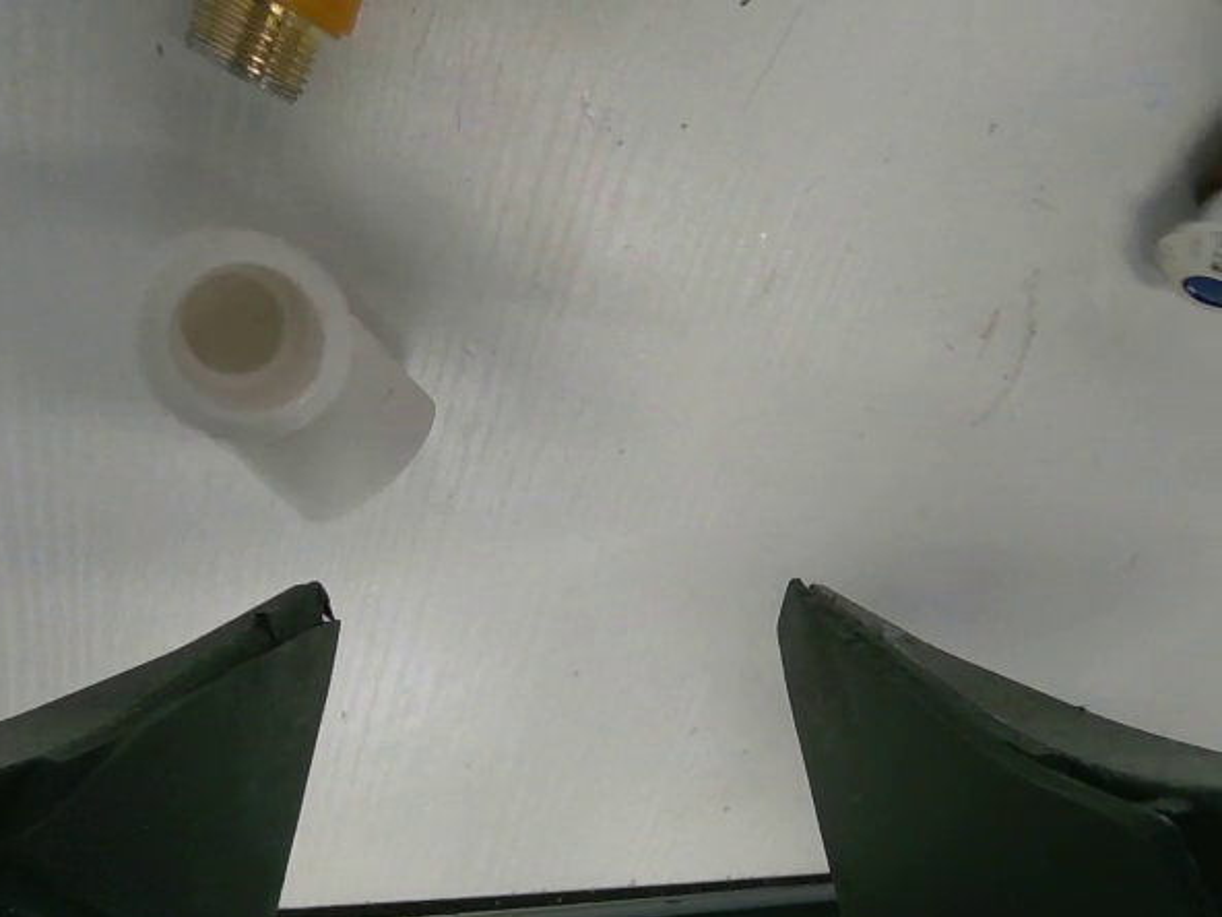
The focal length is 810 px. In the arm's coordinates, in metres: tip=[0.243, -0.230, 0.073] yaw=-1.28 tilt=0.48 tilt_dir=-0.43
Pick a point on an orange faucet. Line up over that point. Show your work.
Orange faucet: pixel (273, 32)
Spot straight below the gripper: (475, 450)
Error right in the image ≈ -0.033 m
Error up in the image ≈ 0.091 m
Image right, in the arm's axes = (cos(yaw), sin(yaw)) = (cos(-1.28), sin(-1.28)) = (0.287, -0.958)
Image up, in the arm's axes = (-sin(yaw), cos(yaw)) = (0.958, 0.287)
Move = error right × image right + error up × image up = -0.033 × (0.287, -0.958) + 0.091 × (0.958, 0.287) = (0.078, 0.058) m
New position = tip + move = (0.243, -0.230) + (0.078, 0.058) = (0.321, -0.172) m
Distance to move = √(0.078² + 0.058²) = 0.097 m
Lined up before moving (within 0.02 m)? 0.097 ≥ 0.02, so no
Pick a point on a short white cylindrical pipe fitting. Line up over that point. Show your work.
Short white cylindrical pipe fitting: pixel (273, 362)
Spot straight below the gripper: (475, 450)
Error right in the image ≈ -0.044 m
Error up in the image ≈ 0.029 m
Image right, in the arm's axes = (cos(yaw), sin(yaw)) = (cos(-1.28), sin(-1.28)) = (0.287, -0.958)
Image up, in the arm's axes = (-sin(yaw), cos(yaw)) = (0.958, 0.287)
Move = error right × image right + error up × image up = -0.044 × (0.287, -0.958) + 0.029 × (0.958, 0.287) = (0.015, 0.050) m
New position = tip + move = (0.243, -0.230) + (0.015, 0.050) = (0.258, -0.180) m
Distance to move = √(0.015² + 0.050²) = 0.052 m
Lined up before moving (within 0.02 m)? 0.052 ≥ 0.02, so no
